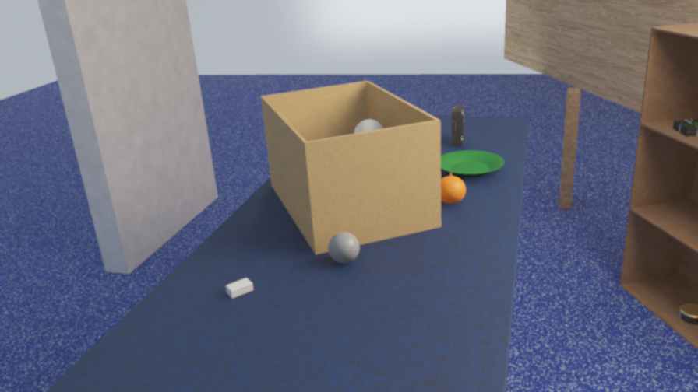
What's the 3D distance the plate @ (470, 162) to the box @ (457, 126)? ~145 millimetres
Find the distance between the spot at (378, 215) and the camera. ~1187 millimetres
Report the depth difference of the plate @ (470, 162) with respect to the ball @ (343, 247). ~446 millimetres
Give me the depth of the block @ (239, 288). ~1050 millimetres
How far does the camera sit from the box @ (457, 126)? ~1650 millimetres
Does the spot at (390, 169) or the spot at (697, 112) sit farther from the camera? the spot at (697, 112)
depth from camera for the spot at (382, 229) ~1201 millimetres
